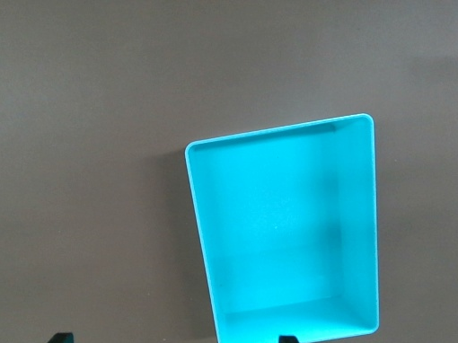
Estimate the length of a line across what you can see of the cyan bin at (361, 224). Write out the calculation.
Physical span: about 26.6 cm
Edges: (202, 251), (377, 221)
Apparent span = sqrt((377 - 202)^2 + (251 - 221)^2) = 178 px
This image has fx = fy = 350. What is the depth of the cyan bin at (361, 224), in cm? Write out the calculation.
Distance from the camera = focal length * physical span / apparent span = 350 * 26.6 / 178 = 52.3 cm
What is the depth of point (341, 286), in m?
0.59
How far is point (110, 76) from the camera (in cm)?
50.6
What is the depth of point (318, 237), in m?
0.58
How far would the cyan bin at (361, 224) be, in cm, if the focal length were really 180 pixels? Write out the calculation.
Distance from the camera = focal length * physical span / apparent span = 180 * 26.6 / 178 = 26.9 cm
